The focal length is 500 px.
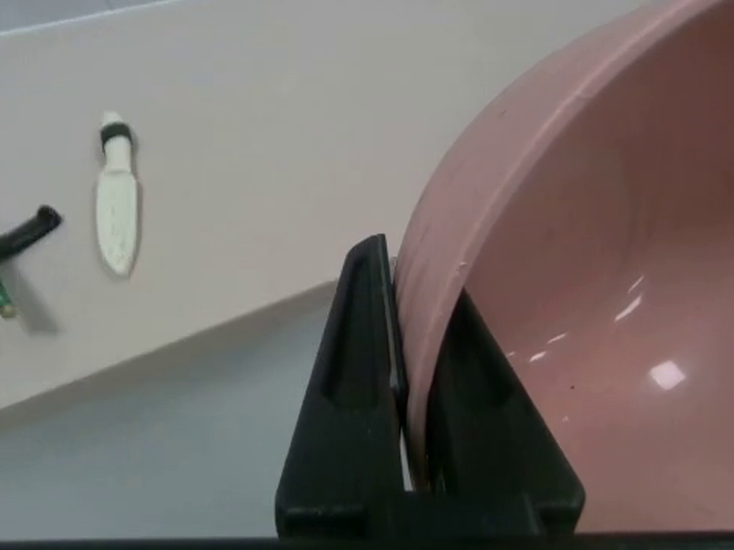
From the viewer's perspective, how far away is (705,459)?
0.148 metres

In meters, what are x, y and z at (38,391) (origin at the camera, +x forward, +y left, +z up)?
(0.255, 0.170, -0.061)

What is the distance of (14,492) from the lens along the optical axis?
0.315 m

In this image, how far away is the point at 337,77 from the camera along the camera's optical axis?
528 mm

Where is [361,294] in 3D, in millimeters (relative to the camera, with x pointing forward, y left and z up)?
(96, 1, -4)

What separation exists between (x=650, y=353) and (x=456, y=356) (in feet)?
0.350

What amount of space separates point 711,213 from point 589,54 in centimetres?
9.4

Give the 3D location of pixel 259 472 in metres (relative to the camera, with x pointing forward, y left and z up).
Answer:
(0.450, 0.098, -0.180)

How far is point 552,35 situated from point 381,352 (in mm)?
653

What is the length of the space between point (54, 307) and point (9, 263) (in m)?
0.061

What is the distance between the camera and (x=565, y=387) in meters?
0.160

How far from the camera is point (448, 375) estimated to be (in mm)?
80

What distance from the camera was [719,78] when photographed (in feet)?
0.381

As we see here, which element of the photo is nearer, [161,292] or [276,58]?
[161,292]

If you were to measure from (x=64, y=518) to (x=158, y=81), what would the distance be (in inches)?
16.46

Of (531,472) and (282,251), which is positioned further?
(282,251)

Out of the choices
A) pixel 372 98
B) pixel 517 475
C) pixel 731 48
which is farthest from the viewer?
pixel 372 98

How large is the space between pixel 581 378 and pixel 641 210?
5.5 centimetres

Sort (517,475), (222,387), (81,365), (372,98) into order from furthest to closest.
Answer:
(372,98) > (222,387) > (81,365) > (517,475)

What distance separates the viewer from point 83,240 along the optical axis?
0.330m

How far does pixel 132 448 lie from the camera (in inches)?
13.43

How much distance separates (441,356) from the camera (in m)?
0.083
